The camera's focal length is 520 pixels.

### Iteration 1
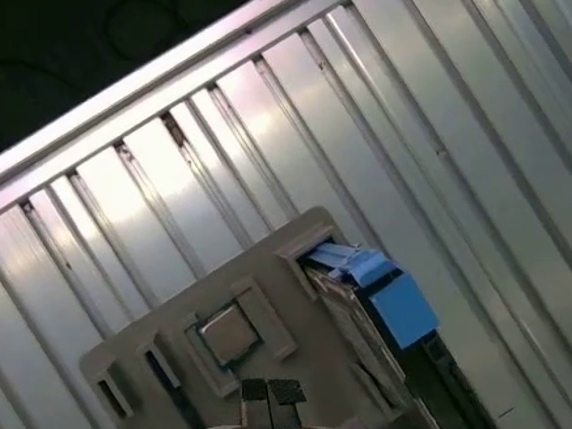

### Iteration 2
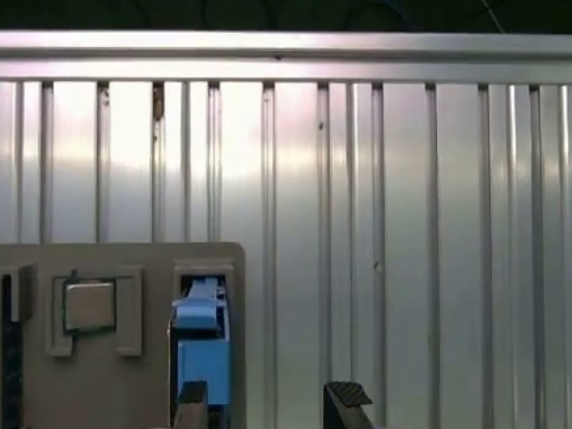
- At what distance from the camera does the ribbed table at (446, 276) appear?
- 392 millimetres
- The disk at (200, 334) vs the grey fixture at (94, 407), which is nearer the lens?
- the disk
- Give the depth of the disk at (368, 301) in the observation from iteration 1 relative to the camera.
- 227 millimetres
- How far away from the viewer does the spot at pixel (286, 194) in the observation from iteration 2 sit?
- 378 millimetres
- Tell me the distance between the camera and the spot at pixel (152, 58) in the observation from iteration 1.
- 1196 millimetres
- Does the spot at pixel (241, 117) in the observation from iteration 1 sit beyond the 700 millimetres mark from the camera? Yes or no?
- no
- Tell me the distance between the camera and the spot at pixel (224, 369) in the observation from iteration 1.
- 356 millimetres
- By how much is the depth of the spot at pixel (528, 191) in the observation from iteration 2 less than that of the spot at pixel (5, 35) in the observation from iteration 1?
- 743 millimetres
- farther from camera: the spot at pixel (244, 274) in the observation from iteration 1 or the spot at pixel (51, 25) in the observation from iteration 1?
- the spot at pixel (51, 25) in the observation from iteration 1
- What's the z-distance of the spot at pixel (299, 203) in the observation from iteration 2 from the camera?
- 379 millimetres
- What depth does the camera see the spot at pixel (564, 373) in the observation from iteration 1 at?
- 407 millimetres
